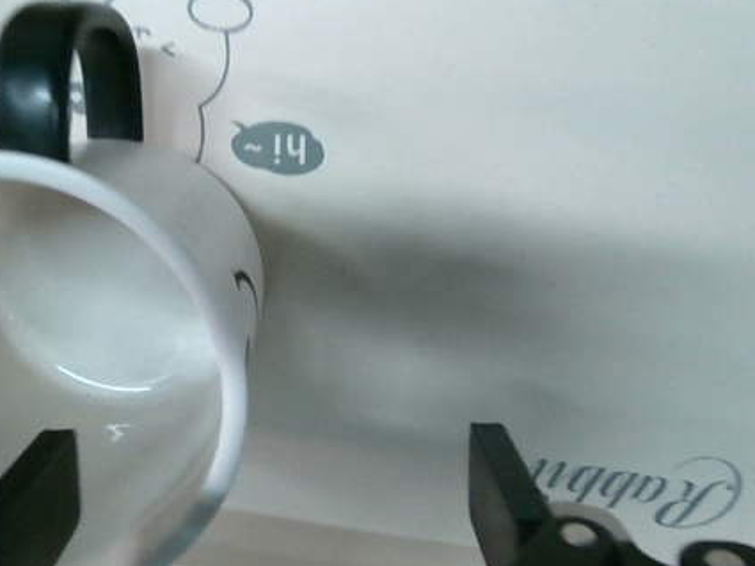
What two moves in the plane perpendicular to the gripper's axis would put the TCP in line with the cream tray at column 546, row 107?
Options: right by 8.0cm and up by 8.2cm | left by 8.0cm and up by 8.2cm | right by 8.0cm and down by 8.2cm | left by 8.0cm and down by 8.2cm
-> right by 8.0cm and up by 8.2cm
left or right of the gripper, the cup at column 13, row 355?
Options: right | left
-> left
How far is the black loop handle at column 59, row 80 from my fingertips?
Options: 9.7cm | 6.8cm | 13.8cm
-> 9.7cm
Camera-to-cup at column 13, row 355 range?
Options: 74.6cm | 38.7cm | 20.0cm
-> 20.0cm
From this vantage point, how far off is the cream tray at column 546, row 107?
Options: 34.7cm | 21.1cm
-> 21.1cm
